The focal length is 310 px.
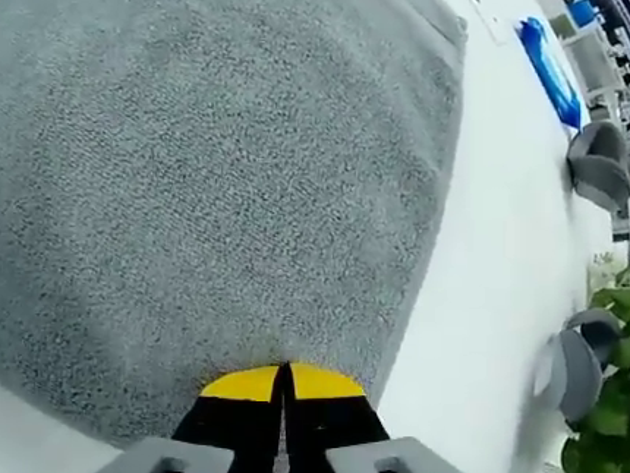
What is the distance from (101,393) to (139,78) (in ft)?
0.391

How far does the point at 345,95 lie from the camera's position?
0.122 metres

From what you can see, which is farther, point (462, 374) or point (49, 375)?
point (462, 374)

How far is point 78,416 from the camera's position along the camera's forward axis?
8.0 centimetres

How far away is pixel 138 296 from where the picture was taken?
0.092 meters

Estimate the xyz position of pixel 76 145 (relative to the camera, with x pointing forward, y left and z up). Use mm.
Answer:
(81, 81, 32)

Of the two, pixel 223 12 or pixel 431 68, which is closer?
pixel 223 12

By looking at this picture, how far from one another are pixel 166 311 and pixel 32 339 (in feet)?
0.187

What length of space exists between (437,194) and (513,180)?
0.133 m

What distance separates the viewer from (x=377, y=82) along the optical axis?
13.0 centimetres

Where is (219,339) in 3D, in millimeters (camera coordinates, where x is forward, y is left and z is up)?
(103, 34, -37)

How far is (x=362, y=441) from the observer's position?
6.5cm

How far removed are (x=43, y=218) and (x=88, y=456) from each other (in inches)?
4.00

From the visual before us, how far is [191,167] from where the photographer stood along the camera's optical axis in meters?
0.098

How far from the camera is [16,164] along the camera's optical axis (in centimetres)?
7.0

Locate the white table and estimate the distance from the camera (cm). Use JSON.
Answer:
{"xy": [491, 252], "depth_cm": 19.6}

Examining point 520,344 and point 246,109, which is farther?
point 520,344

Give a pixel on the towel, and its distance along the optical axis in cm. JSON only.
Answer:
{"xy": [170, 135], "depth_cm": 9.5}

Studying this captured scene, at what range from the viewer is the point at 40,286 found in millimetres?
76
